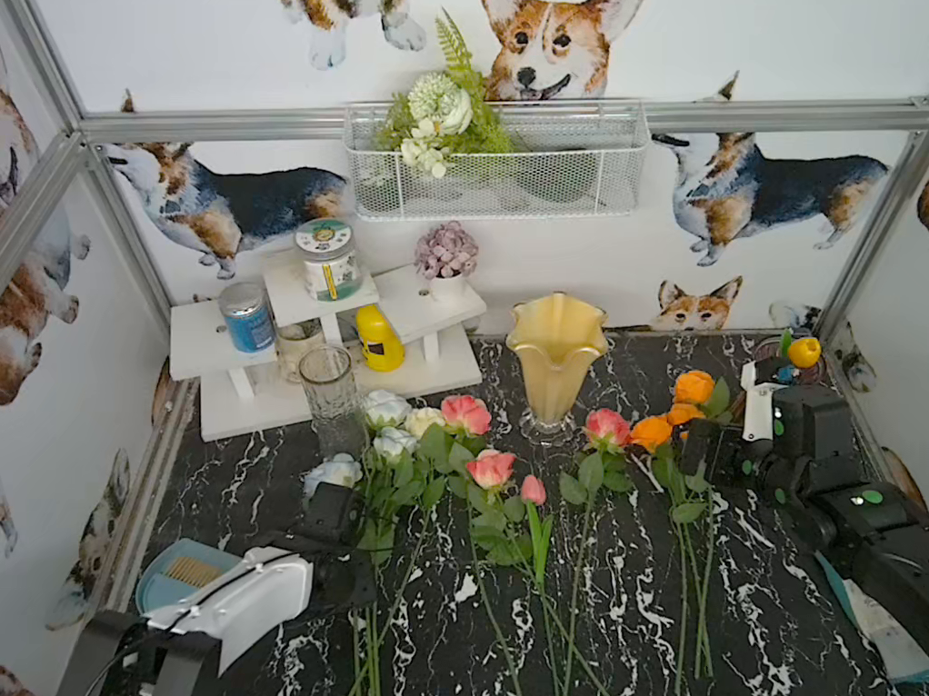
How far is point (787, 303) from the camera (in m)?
1.24
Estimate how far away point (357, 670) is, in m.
0.86
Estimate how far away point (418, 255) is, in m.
1.01
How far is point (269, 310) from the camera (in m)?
0.96
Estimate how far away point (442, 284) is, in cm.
104.3
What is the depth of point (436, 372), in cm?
118.1
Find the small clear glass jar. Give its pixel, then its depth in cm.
(295, 339), 111.5 cm
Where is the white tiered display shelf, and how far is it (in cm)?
(394, 334), 105.5 cm
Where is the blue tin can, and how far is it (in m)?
(248, 312), 0.947 m
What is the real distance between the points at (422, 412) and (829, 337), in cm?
78.0
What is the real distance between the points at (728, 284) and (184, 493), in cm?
97.9
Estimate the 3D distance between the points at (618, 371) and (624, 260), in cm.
19.3
